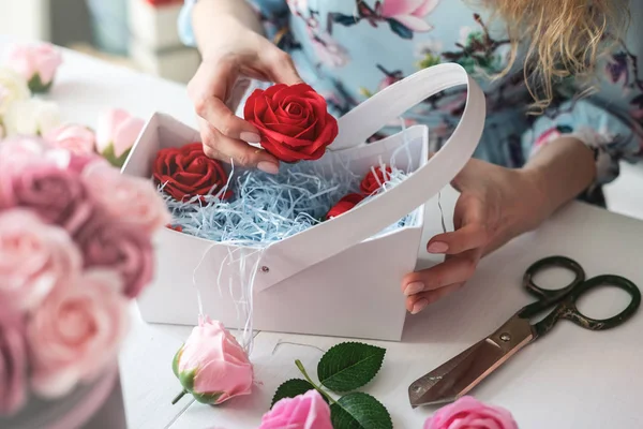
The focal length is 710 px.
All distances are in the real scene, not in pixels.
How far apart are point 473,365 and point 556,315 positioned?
0.10m

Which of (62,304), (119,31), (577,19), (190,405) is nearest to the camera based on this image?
(62,304)

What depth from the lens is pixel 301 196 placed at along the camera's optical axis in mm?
552

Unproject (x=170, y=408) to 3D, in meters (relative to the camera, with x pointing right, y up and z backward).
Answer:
(-0.10, -0.13, -0.48)

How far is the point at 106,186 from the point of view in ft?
0.85

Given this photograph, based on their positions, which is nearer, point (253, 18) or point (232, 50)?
point (232, 50)

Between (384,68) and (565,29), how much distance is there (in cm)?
23

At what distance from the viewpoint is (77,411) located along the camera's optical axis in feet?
0.86

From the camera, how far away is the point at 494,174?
2.13 ft

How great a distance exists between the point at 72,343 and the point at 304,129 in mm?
305

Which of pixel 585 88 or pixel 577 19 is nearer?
pixel 577 19

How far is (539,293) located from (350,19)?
0.37m

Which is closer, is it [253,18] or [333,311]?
[333,311]

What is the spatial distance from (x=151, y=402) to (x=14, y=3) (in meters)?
1.48

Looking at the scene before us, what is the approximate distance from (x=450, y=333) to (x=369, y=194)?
4.9 inches

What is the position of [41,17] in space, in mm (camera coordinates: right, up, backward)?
(-658, 461, -1656)

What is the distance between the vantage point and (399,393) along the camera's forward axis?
0.50 m

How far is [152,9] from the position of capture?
1521 millimetres

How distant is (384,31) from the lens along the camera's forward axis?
2.51 ft

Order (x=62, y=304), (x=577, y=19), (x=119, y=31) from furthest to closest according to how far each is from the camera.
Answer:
(x=119, y=31) > (x=577, y=19) > (x=62, y=304)

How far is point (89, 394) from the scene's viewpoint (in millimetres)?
264

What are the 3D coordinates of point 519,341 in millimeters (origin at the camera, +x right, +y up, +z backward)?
(148, -95, -529)

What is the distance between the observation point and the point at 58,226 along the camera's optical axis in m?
0.24
